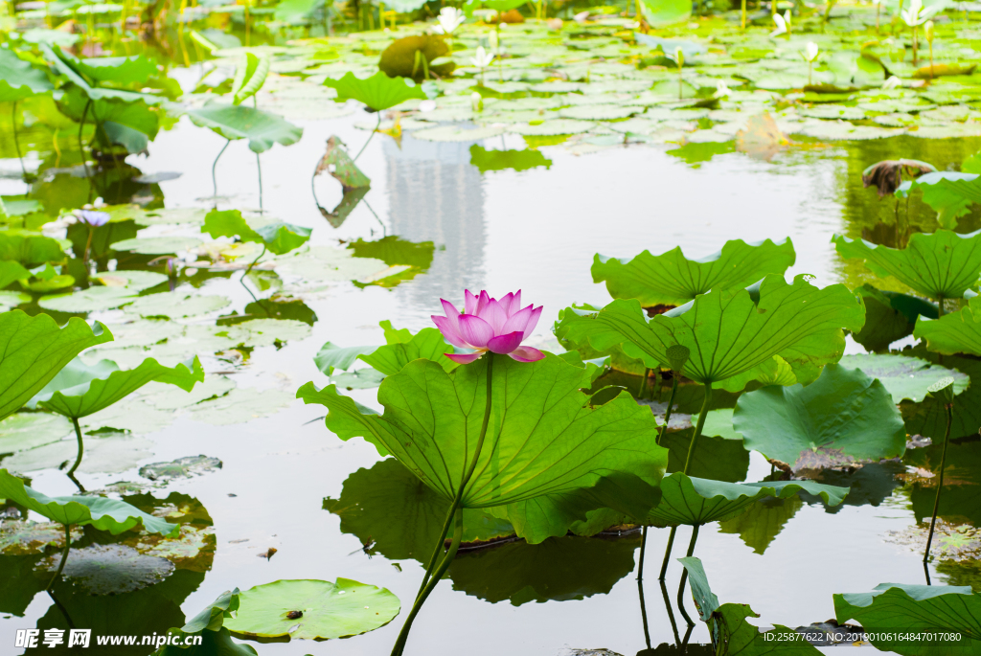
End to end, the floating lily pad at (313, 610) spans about 0.3 m.
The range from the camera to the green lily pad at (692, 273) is 2.6 m.
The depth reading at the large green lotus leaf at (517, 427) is 1.8 m.
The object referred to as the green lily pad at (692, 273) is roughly 0.4 m long.
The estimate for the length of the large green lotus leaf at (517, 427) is 0.5 m.
